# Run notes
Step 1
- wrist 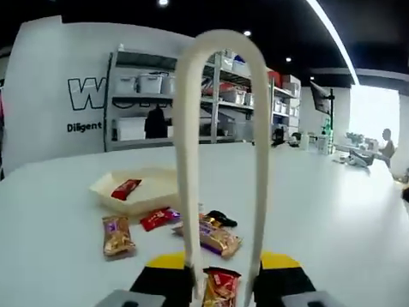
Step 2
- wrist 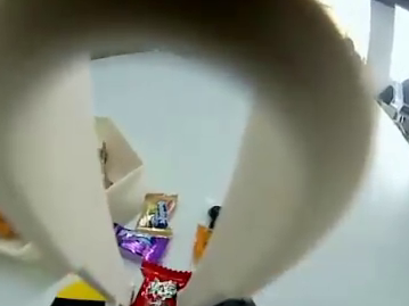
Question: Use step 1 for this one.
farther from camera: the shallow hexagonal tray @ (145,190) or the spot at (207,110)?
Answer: The spot at (207,110).

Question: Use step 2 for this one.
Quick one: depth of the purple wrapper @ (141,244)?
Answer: Approx. 14 centimetres.

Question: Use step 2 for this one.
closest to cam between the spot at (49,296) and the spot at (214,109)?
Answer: The spot at (49,296).

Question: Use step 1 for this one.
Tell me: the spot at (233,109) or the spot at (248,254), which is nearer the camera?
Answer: The spot at (248,254).

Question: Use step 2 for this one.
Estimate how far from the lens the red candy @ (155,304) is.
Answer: Approx. 10 centimetres.

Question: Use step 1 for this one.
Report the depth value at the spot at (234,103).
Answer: Approx. 275 centimetres.

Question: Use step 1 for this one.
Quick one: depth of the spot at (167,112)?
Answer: Approx. 277 centimetres.

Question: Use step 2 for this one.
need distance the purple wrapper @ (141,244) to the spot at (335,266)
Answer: Approx. 15 centimetres.

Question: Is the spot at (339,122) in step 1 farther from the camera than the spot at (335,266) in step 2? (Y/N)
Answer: Y.

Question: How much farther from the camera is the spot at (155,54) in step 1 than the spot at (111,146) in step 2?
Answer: 174 centimetres.

